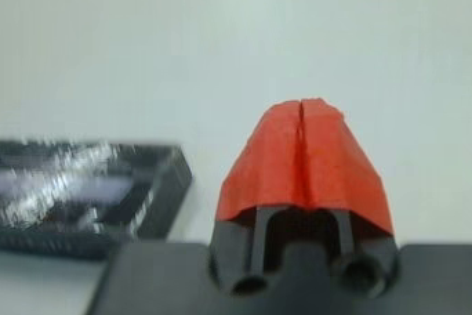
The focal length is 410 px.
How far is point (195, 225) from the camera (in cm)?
18.8
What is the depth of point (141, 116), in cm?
25.3
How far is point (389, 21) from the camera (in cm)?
29.7
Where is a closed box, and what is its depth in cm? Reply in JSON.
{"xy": [58, 191], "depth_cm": 18.6}
